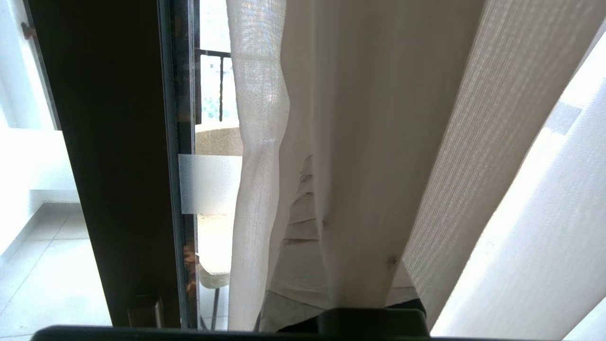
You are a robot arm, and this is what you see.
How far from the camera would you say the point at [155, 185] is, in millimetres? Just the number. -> 298
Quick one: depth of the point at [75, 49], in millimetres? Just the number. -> 230
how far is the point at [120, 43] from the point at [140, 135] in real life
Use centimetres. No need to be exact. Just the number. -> 8
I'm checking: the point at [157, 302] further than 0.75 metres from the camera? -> No
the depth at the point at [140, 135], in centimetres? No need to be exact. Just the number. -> 27
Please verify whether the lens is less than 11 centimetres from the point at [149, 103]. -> No
